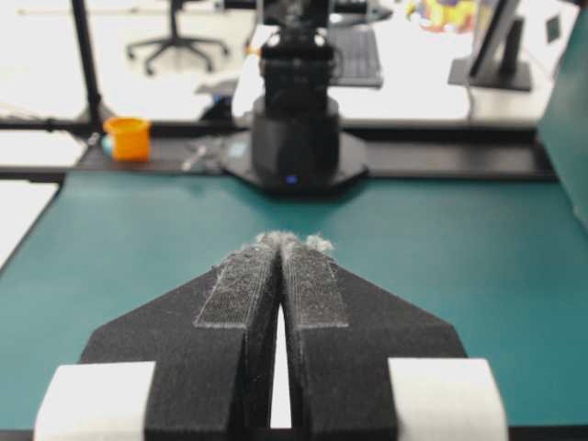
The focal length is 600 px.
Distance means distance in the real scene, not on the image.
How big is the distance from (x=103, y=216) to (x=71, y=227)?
0.135ft

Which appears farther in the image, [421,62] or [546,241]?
[421,62]

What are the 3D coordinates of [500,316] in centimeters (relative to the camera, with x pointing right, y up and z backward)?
(20.7, -8.6, -59.0)

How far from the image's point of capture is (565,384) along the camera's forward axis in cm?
51.5

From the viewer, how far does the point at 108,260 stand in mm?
633

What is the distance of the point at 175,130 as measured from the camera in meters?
0.926

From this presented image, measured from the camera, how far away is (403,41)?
1523 mm

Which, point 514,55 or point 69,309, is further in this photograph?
point 514,55

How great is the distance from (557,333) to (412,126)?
0.487 meters

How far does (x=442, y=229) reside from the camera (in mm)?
727

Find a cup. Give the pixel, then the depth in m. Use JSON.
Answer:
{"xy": [129, 138], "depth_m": 0.818}

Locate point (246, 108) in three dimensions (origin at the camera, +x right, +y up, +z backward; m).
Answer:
(-0.074, 0.206, -1.020)

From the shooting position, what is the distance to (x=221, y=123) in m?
0.945

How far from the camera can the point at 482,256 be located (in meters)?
0.680

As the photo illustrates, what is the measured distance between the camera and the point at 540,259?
68.3cm

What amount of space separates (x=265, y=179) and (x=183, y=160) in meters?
0.143

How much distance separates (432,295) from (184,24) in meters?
2.891

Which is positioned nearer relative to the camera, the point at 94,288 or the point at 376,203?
the point at 94,288
